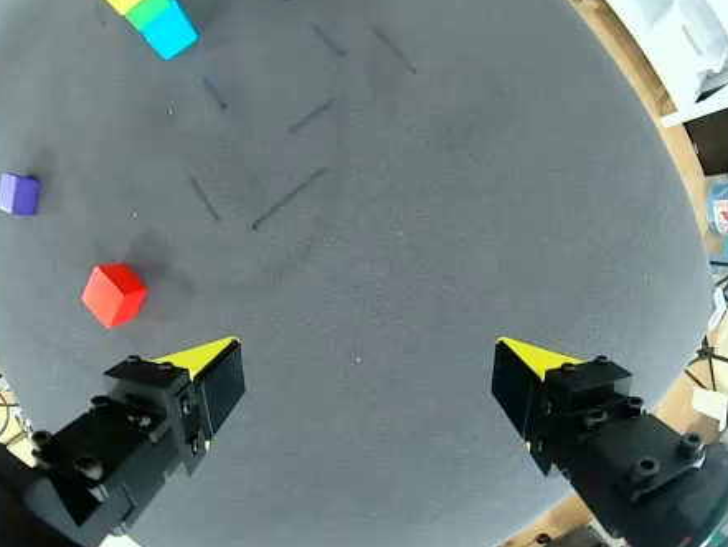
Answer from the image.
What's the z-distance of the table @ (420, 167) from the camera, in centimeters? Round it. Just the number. 21
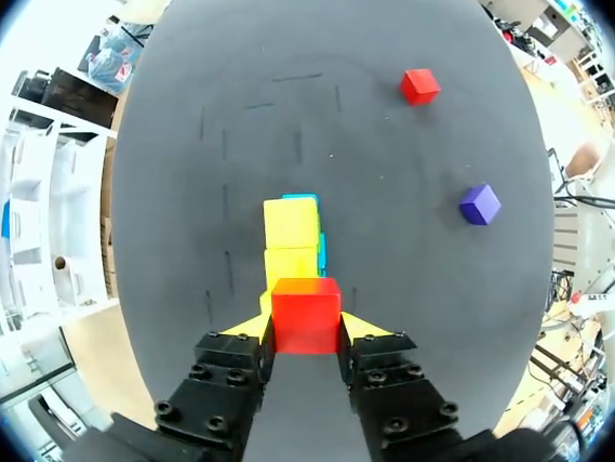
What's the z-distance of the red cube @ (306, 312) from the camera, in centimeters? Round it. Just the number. 10
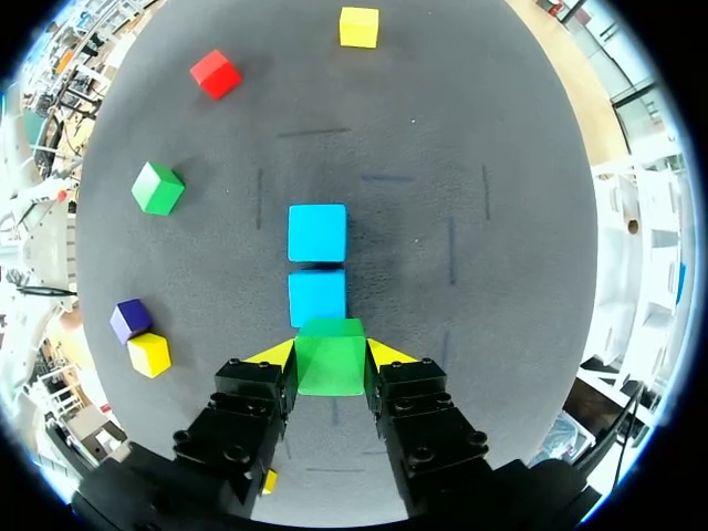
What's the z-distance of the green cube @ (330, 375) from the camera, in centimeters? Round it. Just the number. 9
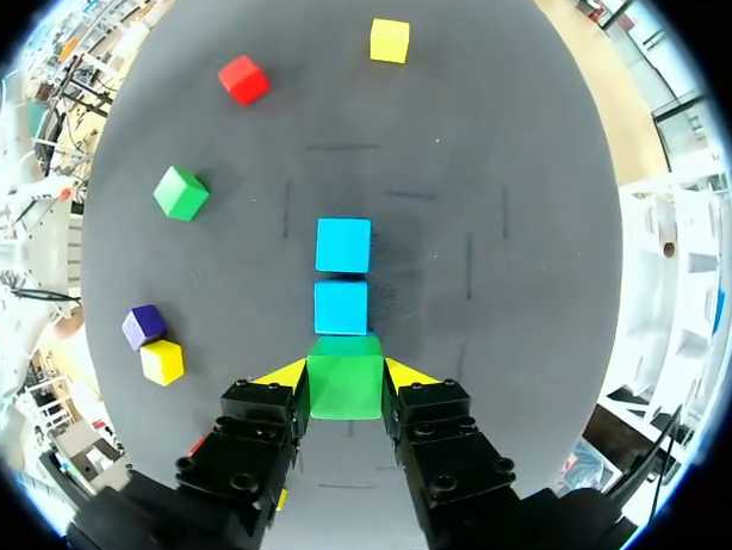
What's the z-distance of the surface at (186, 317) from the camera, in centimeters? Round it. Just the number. 17
